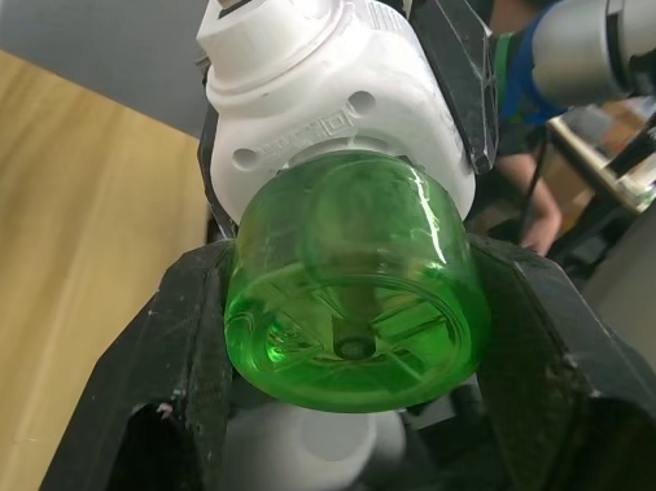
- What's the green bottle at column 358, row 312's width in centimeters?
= 3.8
